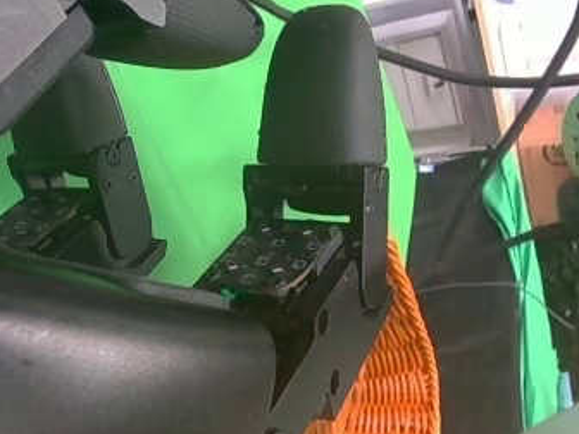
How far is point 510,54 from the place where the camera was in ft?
7.337

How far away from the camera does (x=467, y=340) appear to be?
108.4cm

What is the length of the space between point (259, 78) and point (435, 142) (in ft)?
6.536

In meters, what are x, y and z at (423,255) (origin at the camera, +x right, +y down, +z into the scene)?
(0.243, 0.069, 1.227)

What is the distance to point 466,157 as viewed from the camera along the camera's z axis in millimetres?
1368

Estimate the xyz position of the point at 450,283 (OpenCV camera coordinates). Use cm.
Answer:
(27.8, 11.4, 116.8)

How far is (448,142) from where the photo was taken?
93.32 inches

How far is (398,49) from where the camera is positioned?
2296mm

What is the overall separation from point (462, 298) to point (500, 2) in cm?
143.7

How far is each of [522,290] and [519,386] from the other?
7.88 inches

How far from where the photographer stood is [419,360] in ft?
1.693

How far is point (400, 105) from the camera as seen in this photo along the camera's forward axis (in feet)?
7.731

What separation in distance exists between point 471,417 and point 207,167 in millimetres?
748

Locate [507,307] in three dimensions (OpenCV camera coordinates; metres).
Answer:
(0.357, 0.147, 1.106)

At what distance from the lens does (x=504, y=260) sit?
116.9 centimetres

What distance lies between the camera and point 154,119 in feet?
1.136
